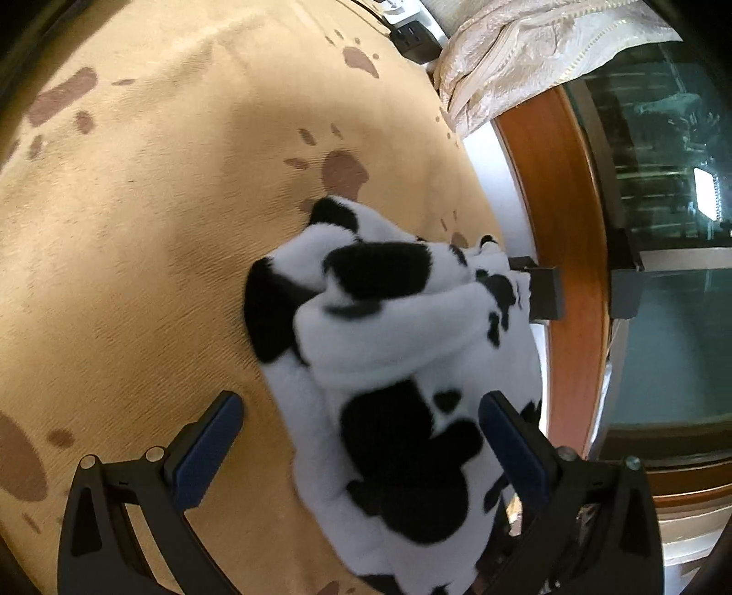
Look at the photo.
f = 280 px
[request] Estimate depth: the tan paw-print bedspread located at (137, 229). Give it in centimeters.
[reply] 8.0 cm
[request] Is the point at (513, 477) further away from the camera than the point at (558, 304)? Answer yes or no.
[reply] no
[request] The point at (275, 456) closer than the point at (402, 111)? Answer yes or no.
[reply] yes
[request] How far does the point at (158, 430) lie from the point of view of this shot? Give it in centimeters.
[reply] 8.2 cm
